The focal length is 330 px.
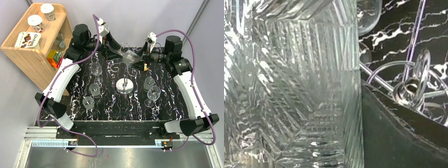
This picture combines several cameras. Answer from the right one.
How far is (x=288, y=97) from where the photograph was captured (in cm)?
10.1

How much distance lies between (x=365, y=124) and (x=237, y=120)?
0.052m

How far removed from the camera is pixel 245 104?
0.323 feet

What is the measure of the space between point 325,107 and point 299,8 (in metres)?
0.032

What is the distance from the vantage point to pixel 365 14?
1.546ft

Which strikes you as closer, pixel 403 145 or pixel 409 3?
pixel 403 145

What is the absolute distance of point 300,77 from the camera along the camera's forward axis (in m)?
0.102

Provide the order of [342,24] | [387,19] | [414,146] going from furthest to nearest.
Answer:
[387,19] > [342,24] > [414,146]

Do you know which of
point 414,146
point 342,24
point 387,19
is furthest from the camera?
point 387,19

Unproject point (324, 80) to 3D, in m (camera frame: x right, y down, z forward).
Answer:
(-0.004, -0.001, 0.106)

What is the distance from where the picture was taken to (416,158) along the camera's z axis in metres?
0.089

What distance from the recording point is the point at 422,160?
0.086m

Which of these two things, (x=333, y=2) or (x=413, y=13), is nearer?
(x=333, y=2)

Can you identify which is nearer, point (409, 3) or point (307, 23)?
point (307, 23)

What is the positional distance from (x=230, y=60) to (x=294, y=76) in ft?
0.068

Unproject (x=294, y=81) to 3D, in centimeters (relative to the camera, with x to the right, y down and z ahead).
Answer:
(-1.3, -0.1, 10.1)

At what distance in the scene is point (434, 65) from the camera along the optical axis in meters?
0.609

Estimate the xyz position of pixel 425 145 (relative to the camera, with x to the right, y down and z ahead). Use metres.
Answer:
(0.020, 0.014, 0.084)

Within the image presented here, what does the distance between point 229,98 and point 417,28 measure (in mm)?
566

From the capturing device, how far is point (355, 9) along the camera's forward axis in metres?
0.120

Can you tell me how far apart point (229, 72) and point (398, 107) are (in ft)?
0.180

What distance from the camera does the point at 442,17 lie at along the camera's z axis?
0.652m
